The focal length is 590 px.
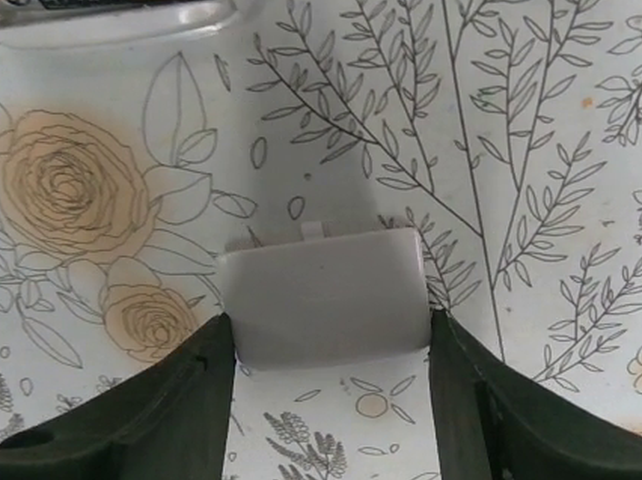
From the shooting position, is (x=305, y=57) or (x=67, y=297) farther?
(x=67, y=297)

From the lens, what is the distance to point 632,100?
0.396ft

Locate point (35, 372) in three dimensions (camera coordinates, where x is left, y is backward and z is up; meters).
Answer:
(0.082, -0.171, -0.038)

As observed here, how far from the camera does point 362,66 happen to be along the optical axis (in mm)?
122

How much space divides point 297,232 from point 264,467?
0.277ft

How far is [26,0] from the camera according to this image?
0.108 meters

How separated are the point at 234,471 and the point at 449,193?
11.3 cm

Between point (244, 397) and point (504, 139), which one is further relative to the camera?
point (244, 397)

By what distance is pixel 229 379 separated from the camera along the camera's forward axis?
136 millimetres

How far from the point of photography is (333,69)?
0.404ft

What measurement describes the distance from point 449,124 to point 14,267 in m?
0.114

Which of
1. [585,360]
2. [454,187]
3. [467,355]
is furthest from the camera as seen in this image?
[585,360]

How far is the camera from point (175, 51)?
0.407 ft

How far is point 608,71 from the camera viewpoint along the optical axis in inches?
4.66

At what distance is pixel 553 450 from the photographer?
2.59 inches

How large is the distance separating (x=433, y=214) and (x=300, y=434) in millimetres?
81

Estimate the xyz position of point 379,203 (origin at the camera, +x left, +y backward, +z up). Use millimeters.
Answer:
(-13, -137, 8)

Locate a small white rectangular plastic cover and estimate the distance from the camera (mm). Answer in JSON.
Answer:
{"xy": [327, 288], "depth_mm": 140}
